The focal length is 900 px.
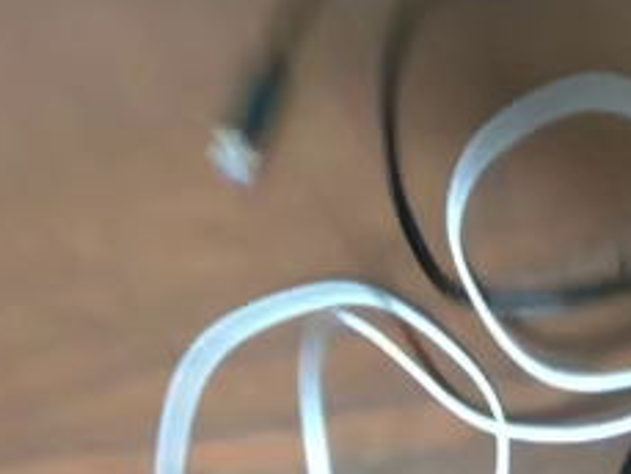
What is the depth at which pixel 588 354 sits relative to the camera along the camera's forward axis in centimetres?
29.0

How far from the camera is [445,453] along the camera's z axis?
293 mm

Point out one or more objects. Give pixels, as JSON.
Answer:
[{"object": "white cable", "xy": [604, 86]}]

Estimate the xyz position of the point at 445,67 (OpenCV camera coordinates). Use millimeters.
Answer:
(47, -61, 320)

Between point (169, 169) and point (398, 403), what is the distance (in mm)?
118

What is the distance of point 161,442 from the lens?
0.312 metres

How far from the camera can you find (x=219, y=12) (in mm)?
341

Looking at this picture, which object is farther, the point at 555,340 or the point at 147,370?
the point at 147,370

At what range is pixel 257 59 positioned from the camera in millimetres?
334

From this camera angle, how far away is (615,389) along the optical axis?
28.6 centimetres

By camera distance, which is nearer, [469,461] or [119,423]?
[469,461]

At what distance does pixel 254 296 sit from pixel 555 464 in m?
0.117

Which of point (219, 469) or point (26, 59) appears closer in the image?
point (219, 469)

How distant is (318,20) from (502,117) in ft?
0.253

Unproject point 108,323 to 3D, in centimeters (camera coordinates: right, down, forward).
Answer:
(-7.2, 3.1, 32.4)

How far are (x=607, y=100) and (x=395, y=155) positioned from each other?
0.253 ft

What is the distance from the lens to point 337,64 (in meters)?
0.328

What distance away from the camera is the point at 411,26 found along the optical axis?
0.326 metres
